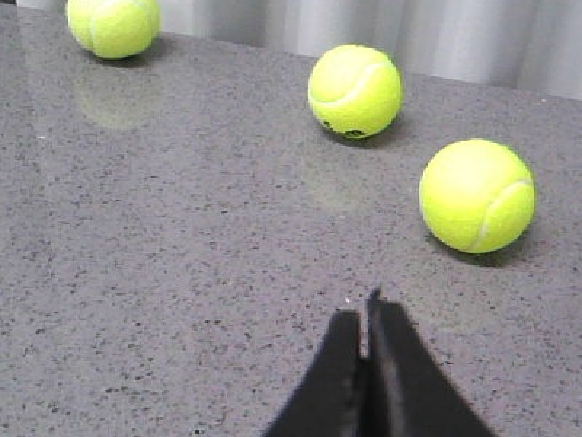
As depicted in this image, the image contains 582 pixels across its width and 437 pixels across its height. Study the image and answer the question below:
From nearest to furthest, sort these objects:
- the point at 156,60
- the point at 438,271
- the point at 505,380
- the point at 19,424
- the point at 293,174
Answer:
the point at 19,424
the point at 505,380
the point at 438,271
the point at 293,174
the point at 156,60

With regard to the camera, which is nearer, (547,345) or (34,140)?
(547,345)

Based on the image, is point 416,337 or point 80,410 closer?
point 416,337

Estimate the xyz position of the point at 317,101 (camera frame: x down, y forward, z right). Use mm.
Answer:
(-82, 498, 19)

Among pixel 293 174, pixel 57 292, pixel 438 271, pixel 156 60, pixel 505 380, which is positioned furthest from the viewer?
pixel 156 60

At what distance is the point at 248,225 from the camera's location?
429 mm

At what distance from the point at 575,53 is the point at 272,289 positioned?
1.319ft

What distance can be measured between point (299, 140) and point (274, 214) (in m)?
0.09

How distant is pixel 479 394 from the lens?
1.116 feet

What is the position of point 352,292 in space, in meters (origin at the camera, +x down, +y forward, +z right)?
(0.040, 0.389, 0.033)

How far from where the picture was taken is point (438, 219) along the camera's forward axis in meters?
0.41

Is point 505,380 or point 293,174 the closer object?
point 505,380

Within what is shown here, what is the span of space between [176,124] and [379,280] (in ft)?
0.66

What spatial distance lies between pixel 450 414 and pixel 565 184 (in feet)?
1.49

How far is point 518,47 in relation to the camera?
0.63 meters

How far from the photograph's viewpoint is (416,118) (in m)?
0.56

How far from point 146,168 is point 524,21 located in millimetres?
362

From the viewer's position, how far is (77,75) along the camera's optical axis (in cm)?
56.3

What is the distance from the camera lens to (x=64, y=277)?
38.3 cm

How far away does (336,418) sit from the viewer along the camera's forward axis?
8.2 centimetres

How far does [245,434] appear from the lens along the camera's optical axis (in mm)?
315

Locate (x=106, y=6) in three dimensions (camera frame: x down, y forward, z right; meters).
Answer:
(-0.159, 0.545, -0.138)

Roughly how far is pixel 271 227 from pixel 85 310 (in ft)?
0.38
